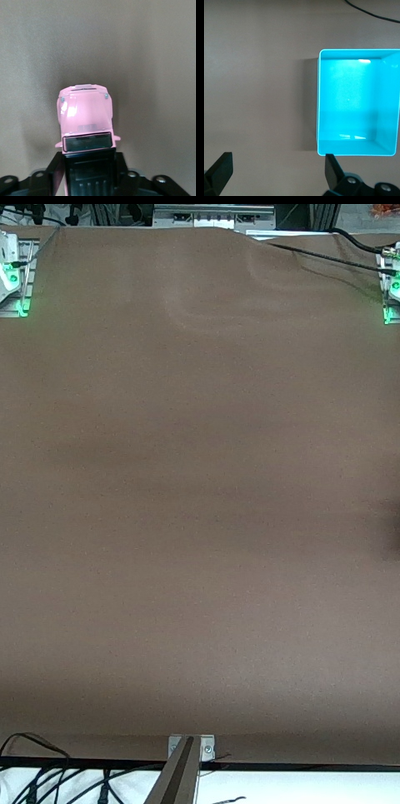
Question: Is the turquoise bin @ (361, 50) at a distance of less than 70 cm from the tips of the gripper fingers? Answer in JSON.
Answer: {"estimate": true}

